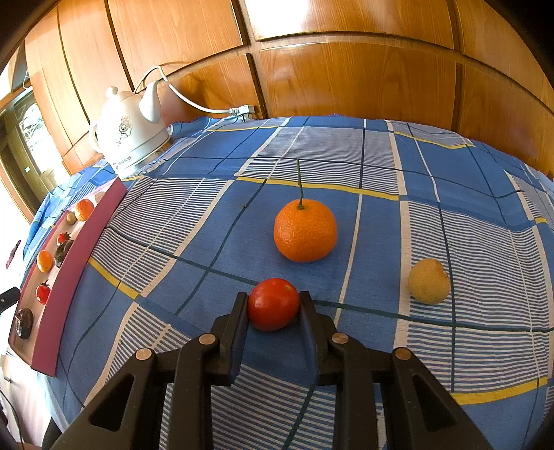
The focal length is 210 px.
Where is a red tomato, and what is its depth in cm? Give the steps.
Pixel: (274, 304)
Endpoints: (247, 304), (299, 304)
Size in pixels = 299 − 247 = 52 px
Physical size ≈ 2.7 cm
Depth = focal length × physical size ÷ size in pixels = 210 × 2.7 ÷ 52 = 10.9 cm
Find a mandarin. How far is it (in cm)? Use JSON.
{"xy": [305, 231], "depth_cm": 12.4}
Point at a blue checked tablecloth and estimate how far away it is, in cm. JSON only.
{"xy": [450, 194], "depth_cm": 15.3}
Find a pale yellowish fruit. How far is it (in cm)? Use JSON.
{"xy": [429, 281], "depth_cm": 9.3}
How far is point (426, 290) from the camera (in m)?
0.09
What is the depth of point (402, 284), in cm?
11.6
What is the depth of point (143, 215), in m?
0.21
